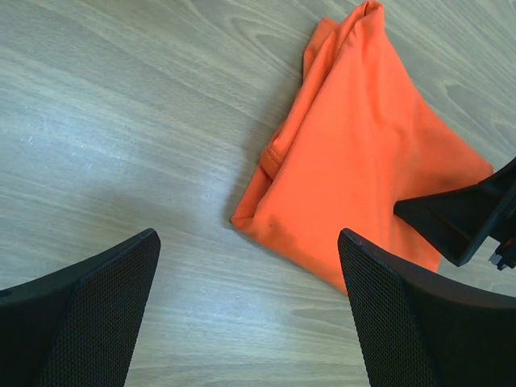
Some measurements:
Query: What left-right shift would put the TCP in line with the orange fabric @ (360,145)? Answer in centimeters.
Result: 9.4 cm to the right to line up with the orange fabric @ (360,145).
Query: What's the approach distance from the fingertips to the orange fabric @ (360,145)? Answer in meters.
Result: About 0.128 m.
